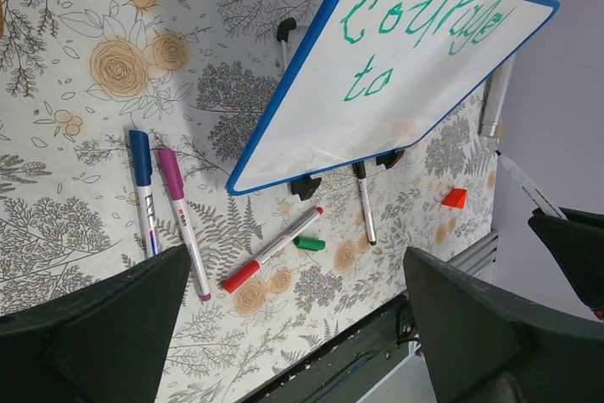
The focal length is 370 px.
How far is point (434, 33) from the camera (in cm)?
25.8
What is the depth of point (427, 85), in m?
0.335
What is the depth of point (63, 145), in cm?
24.5
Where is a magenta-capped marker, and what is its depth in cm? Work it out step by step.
Pixel: (169, 162)
Opposite edges: (165, 149), (179, 199)
Apparent span = sqrt((179 - 165)^2 + (199 - 149)^2) = 52 px
True span ≈ 4.1 cm
Distance from the camera = focal length * true span / apparent span = 370 * 4.1 / 52 = 29.2 cm
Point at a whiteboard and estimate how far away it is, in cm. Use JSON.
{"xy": [394, 59], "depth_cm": 26.0}
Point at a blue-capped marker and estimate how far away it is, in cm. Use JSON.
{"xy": [139, 136], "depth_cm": 26.7}
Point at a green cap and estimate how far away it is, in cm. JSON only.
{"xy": [307, 243], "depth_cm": 41.2}
